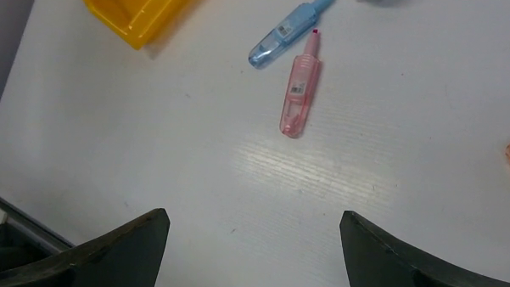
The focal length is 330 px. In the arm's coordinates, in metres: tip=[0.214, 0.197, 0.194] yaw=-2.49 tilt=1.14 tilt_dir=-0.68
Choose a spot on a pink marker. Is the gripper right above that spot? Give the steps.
Pink marker: pixel (304, 77)
Going straight down, the gripper lands at: (349, 232)
Gap right in the picture ≈ -0.033 m
Gap up in the picture ≈ 0.151 m
Picture right, in the arm's axes = (cos(yaw), sin(yaw)) = (cos(-2.49), sin(-2.49)) = (-0.795, -0.606)
Picture up, in the arm's axes = (-sin(yaw), cos(yaw)) = (0.606, -0.795)
Move = gap right × picture right + gap up × picture up = -0.033 × (-0.795, -0.606) + 0.151 × (0.606, -0.795) = (0.118, -0.100) m
Target = tip + move = (0.214, 0.197) + (0.118, -0.100) = (0.332, 0.097) m
Length of the move = √(0.118² + (-0.100)²) = 0.155 m
Lined up (within 0.02 m)? 0.155 ≥ 0.02, so no
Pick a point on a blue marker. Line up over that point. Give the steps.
Blue marker: pixel (302, 19)
Going straight down, the gripper lands at: (349, 232)
Gap right in the picture ≈ -0.033 m
Gap up in the picture ≈ 0.216 m
Picture right, in the arm's axes = (cos(yaw), sin(yaw)) = (cos(-2.49), sin(-2.49)) = (-0.795, -0.606)
Picture up, in the arm's axes = (-sin(yaw), cos(yaw)) = (0.606, -0.795)
Move = gap right × picture right + gap up × picture up = -0.033 × (-0.795, -0.606) + 0.216 × (0.606, -0.795) = (0.157, -0.152) m
Target = tip + move = (0.214, 0.197) + (0.157, -0.152) = (0.371, 0.045) m
Length of the move = √(0.157² + (-0.152)²) = 0.219 m
Lined up already (within 0.02 m)? 0.219 ≥ 0.02, so no
